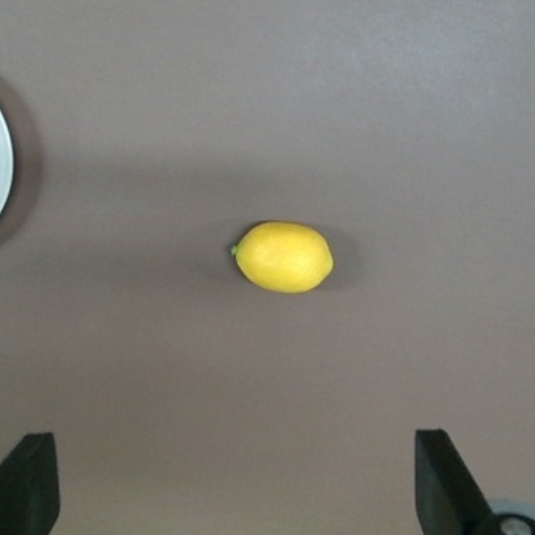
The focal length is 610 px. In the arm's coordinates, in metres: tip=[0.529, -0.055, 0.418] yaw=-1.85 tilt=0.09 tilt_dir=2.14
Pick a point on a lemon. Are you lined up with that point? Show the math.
Lemon: pixel (284, 258)
Going straight down, the gripper lands at: (288, 198)
Error right in the image ≈ -0.003 m
Error up in the image ≈ -0.045 m
Image right, in the arm's axes = (cos(yaw), sin(yaw)) = (cos(-1.85), sin(-1.85)) = (-0.276, -0.961)
Image up, in the arm's axes = (-sin(yaw), cos(yaw)) = (0.961, -0.276)
Move = error right · image right + error up · image up = -0.003 · (-0.276, -0.961) + (-0.045) · (0.961, -0.276) = (-0.042, 0.015) m
New position = tip + move = (0.529, -0.055) + (-0.042, 0.015) = (0.487, -0.040) m
Distance to move = √((-0.042)² + 0.015²) = 0.045 m
Lined up (within 0.02 m)? 0.045 ≥ 0.02, so no
